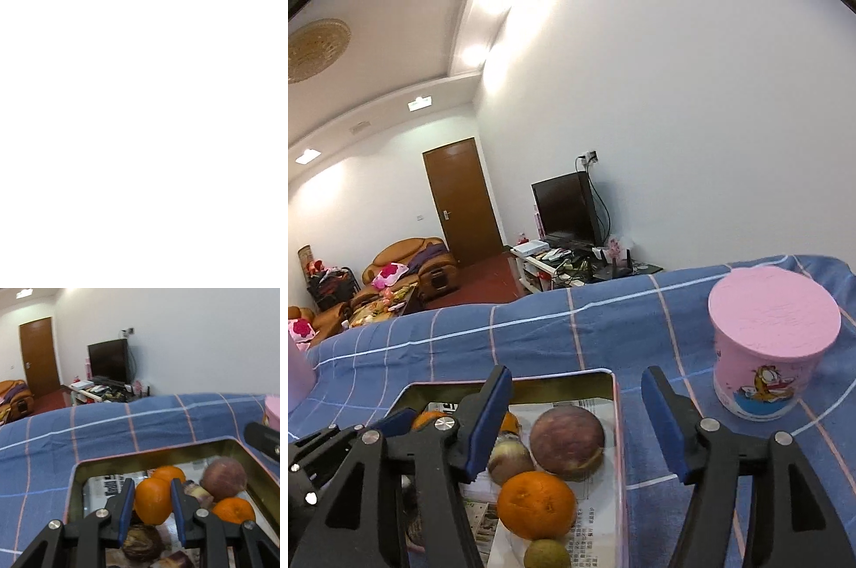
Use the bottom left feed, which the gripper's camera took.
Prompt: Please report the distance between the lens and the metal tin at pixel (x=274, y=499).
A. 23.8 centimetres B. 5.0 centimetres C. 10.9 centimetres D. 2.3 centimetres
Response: C.

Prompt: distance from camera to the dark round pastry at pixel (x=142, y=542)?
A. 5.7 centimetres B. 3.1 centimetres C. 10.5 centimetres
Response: C.

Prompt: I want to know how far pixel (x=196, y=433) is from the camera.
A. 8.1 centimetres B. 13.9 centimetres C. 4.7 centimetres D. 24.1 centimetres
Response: D.

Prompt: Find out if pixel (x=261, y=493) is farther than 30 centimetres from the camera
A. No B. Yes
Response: A.

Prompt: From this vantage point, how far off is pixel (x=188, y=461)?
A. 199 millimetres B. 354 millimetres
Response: A.

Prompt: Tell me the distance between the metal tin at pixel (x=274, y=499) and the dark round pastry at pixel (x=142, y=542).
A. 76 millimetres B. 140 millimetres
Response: B.

